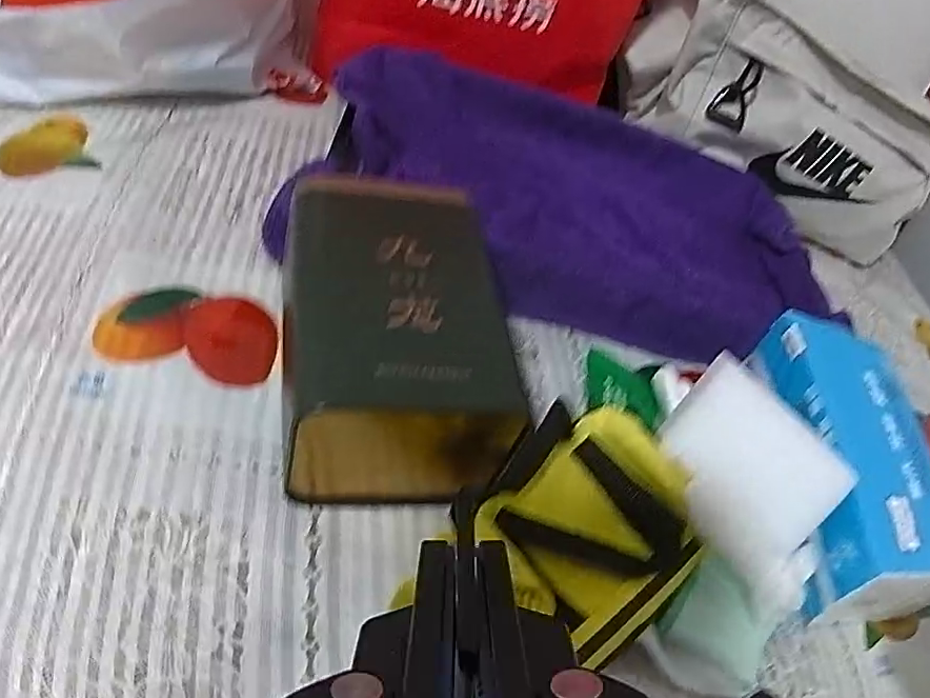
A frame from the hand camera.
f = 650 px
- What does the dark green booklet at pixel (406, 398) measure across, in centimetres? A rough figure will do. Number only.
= 8
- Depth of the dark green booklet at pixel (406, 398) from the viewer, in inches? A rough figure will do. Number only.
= 8
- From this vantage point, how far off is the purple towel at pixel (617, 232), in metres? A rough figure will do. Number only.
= 0.40
